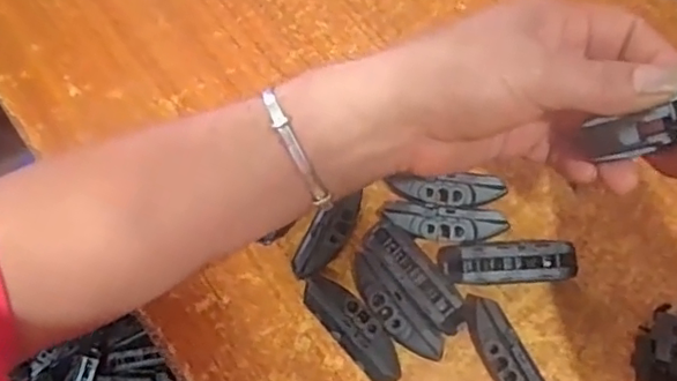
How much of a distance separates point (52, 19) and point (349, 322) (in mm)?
294

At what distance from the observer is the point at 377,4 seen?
0.46 m

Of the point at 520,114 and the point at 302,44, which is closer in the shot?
the point at 520,114

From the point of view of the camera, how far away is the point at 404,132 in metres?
0.28

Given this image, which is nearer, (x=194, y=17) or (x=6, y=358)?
(x=6, y=358)

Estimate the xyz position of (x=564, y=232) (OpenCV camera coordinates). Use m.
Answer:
(0.133, 0.025, 0.391)

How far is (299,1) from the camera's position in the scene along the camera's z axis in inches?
18.06

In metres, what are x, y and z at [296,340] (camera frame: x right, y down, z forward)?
(-0.024, 0.085, 0.377)

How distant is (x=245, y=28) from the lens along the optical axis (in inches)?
17.82

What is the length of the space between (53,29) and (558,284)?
36.7cm

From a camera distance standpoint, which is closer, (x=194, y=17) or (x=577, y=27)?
(x=577, y=27)

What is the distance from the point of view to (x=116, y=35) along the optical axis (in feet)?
1.48

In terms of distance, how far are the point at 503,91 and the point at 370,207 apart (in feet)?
0.49

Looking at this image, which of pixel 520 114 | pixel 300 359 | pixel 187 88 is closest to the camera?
pixel 520 114

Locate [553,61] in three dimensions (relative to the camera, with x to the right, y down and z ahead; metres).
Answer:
(0.087, -0.052, 0.268)

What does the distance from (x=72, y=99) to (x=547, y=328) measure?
0.33 m

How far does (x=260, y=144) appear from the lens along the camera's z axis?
0.28m

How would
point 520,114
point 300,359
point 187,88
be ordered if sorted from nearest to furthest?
point 520,114
point 300,359
point 187,88

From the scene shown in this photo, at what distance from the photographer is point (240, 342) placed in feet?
1.23

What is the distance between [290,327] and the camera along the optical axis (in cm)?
37.9

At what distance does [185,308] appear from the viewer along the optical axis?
0.38m

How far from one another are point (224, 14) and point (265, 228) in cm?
21.1

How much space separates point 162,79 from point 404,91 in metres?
0.22
